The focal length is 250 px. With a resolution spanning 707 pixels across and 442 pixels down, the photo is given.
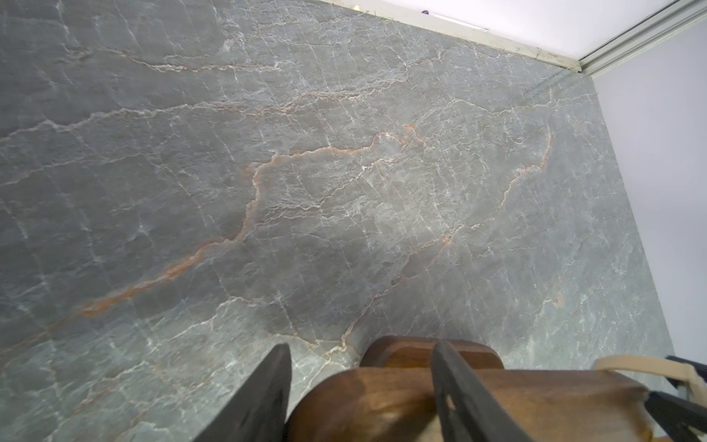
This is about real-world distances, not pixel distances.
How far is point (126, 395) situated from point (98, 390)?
0.036 feet

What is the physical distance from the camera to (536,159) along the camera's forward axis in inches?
12.65

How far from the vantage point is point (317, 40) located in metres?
0.199

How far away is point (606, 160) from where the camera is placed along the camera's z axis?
1.417 ft

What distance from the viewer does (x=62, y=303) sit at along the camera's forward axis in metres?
0.113

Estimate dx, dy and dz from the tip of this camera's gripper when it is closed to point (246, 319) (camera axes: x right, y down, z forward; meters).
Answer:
(-0.064, 0.005, 0.049)

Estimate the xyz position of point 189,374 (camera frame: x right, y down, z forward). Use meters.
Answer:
(-0.087, 0.076, 0.128)

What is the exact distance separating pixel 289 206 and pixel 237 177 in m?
0.036

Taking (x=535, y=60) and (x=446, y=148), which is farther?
(x=535, y=60)

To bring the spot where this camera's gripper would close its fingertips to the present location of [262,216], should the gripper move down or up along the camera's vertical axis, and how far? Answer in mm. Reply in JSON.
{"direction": "up", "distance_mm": 52}

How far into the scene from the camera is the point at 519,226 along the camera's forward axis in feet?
0.914

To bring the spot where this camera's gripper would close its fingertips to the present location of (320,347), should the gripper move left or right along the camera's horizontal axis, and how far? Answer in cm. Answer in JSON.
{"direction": "left", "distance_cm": 2.3}

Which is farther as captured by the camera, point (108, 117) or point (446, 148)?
point (446, 148)

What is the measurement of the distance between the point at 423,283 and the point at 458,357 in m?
0.122

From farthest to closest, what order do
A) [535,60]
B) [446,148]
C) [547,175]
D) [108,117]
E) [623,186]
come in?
[623,186] > [535,60] > [547,175] > [446,148] > [108,117]

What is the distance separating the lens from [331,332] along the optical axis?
0.540ft

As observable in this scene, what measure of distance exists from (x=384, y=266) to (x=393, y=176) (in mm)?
71

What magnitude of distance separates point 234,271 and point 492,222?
0.242 metres

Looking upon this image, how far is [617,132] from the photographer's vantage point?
1.518ft

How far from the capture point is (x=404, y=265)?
0.656 ft

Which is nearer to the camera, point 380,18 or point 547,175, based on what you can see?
point 380,18

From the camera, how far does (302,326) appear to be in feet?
0.516

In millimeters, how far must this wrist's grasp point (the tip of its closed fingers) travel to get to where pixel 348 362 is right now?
82

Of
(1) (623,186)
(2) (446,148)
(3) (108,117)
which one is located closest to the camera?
(3) (108,117)

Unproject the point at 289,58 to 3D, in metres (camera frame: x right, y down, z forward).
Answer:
(-0.050, -0.112, 0.185)

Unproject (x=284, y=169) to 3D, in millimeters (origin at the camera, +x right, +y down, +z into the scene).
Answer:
(-49, -31, 169)

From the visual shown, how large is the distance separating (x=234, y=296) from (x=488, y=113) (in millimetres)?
312
